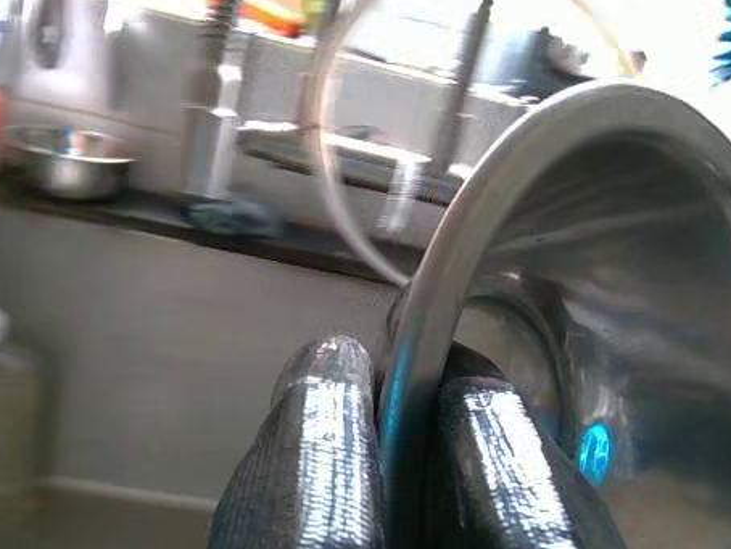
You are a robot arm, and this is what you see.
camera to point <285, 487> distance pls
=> It's 6.0 cm away.
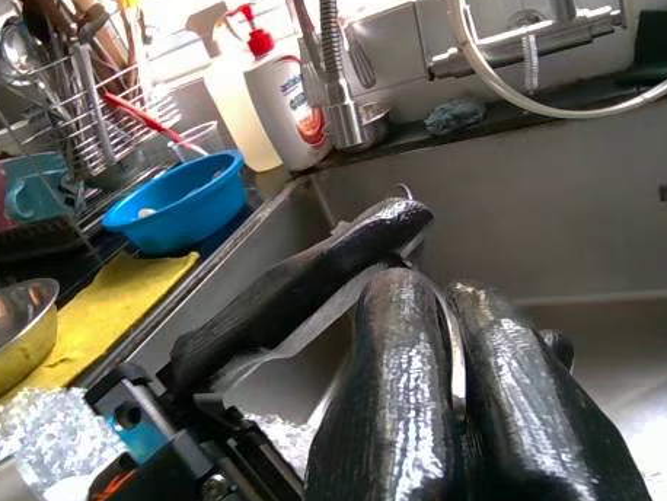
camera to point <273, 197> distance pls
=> It's 68.9 cm away.
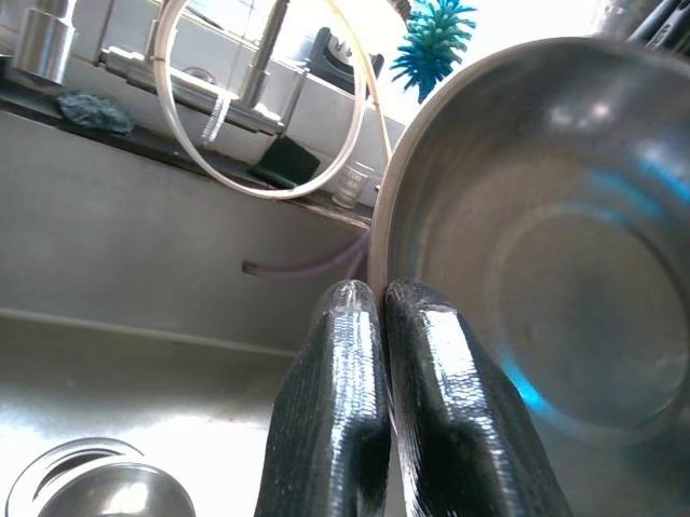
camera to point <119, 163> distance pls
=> It's 43.6 cm away.
